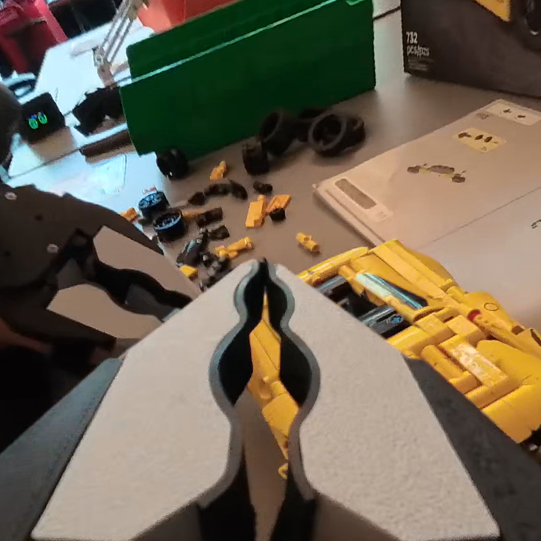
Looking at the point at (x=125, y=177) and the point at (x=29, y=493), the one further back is the point at (x=125, y=177).
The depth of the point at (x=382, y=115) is 52.2 centimeters.
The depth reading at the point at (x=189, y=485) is 6.8 centimeters.
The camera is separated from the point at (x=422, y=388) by 8.7 centimeters.
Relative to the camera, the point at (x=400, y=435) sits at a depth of 7.6 centimeters.
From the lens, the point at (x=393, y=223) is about 35.9 centimeters away.
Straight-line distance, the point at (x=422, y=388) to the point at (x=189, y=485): 4.5 centimeters.
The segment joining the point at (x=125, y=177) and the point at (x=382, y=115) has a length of 31.0 centimeters.
